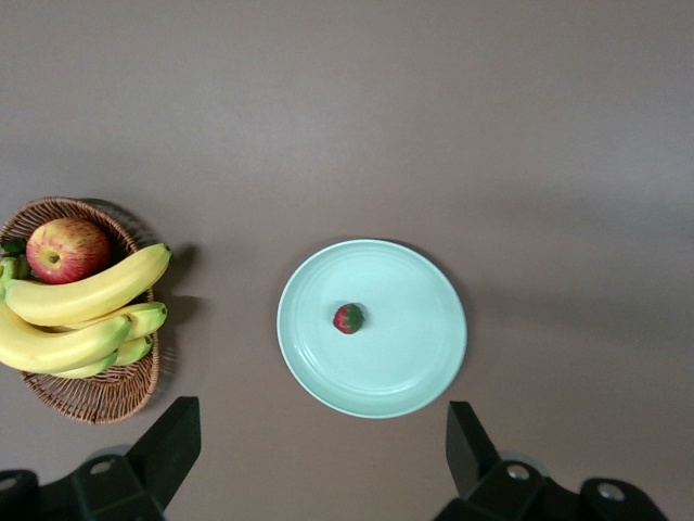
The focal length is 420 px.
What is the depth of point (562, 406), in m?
0.45
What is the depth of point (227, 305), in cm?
49.0
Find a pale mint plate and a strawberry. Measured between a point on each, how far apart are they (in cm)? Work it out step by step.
Pale mint plate: at (386, 369), depth: about 46.5 cm
Strawberry: at (348, 320), depth: about 43.1 cm
Gap across the image: about 7.2 cm
Depth gap = 46.5 - 43.1 = 3.4 cm
Straight-line distance = sqrt(gap across the image^2 + depth gap^2) = sqrt(7.2^2 + 3.4^2) = 8.0 cm
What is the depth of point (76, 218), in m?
0.45
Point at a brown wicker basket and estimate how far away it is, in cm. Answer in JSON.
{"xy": [110, 396], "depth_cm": 53.2}
